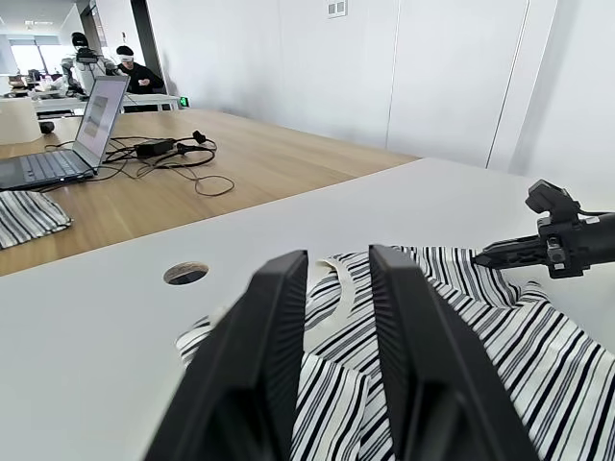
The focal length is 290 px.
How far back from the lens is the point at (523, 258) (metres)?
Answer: 0.314 m
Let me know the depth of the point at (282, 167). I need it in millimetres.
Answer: 808 mm
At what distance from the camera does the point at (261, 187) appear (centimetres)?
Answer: 65.2 cm
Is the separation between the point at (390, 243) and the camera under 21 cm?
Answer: no
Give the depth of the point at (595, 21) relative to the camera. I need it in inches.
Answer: 29.4 in
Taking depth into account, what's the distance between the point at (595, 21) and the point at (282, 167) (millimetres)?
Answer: 932 mm
